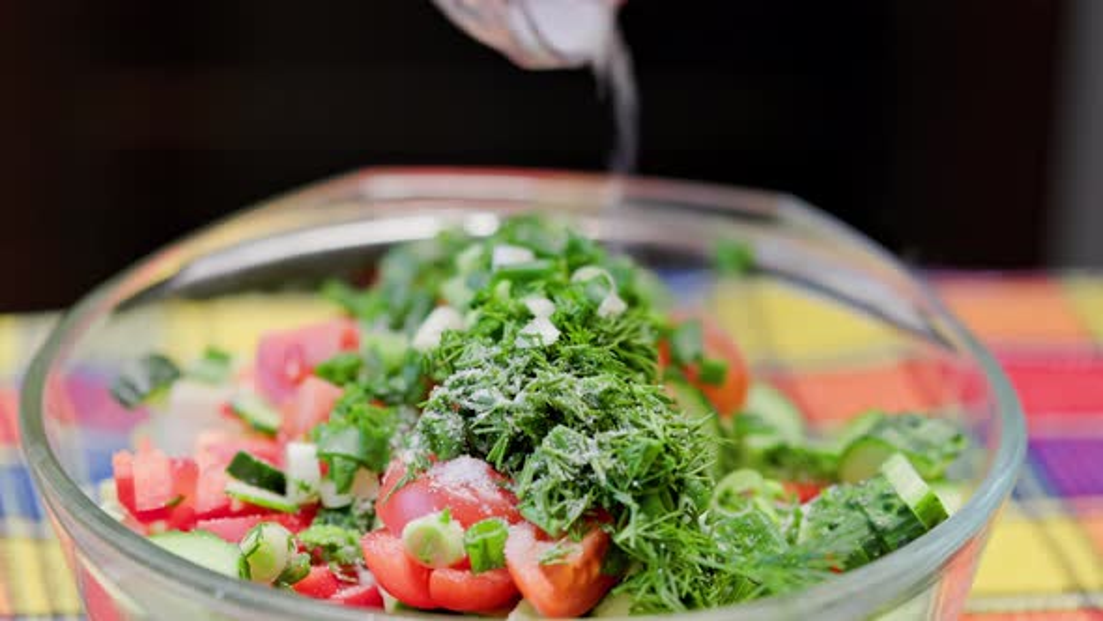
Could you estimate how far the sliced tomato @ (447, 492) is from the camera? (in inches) 20.7 inches.
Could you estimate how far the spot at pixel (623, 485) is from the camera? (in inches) 20.0 inches.
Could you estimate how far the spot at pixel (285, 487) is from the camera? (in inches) 23.5 inches.
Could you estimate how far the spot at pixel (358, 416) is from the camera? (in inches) 22.9 inches.
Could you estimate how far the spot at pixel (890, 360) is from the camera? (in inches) 28.6 inches.
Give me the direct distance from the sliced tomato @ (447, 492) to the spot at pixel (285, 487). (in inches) 3.4 inches.
